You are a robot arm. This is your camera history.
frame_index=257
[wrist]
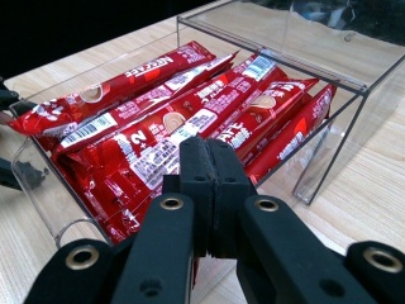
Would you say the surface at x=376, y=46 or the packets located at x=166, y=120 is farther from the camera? the surface at x=376, y=46
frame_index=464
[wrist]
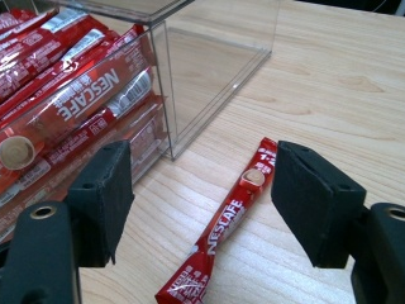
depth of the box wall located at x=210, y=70 21.0 cm
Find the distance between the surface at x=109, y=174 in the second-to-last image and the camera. 11.7 cm
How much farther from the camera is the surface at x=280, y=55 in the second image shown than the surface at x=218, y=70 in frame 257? 11.9 cm
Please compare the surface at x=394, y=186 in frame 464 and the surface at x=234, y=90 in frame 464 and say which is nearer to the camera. the surface at x=394, y=186 in frame 464
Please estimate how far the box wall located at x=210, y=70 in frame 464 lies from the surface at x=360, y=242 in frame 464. 16.4 cm
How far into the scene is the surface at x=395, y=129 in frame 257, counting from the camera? 30.2 cm
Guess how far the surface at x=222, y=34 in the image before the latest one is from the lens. 20.7 cm
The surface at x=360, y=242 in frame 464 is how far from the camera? 7.4 cm
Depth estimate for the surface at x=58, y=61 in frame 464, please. 14.3 cm
